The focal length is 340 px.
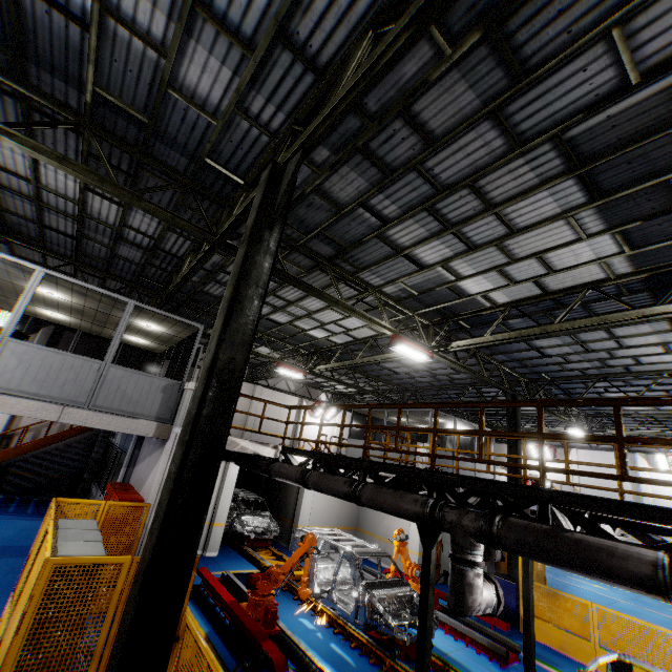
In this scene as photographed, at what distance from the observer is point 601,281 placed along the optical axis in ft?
26.6

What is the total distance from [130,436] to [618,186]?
16.1 m

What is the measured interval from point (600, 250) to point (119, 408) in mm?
11955

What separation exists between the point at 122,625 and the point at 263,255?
4.21 meters

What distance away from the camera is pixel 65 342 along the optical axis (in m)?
17.5

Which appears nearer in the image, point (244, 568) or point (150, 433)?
point (150, 433)

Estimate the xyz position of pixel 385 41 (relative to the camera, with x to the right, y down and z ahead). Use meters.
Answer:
(0.52, -3.07, 3.50)

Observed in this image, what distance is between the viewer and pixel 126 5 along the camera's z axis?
4473 millimetres

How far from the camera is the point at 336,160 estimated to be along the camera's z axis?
20.1 ft

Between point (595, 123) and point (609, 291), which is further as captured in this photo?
point (609, 291)

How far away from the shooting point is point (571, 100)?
463 centimetres

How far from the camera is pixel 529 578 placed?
8008 millimetres

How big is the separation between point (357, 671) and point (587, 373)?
1347cm

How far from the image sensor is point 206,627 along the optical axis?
773 centimetres

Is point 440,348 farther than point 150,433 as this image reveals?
Yes

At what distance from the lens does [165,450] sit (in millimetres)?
9070

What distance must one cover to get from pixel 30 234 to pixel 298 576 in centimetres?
1442

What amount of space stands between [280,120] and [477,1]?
3.12 m

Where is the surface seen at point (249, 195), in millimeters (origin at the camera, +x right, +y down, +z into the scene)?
(-1564, -2531, 6066)

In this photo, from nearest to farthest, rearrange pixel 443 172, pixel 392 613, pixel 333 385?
1. pixel 443 172
2. pixel 392 613
3. pixel 333 385

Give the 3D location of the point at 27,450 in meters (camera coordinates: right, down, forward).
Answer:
(-13.01, 4.85, 14.18)

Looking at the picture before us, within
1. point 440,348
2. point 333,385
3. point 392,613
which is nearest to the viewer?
point 392,613

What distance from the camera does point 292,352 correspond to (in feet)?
61.1
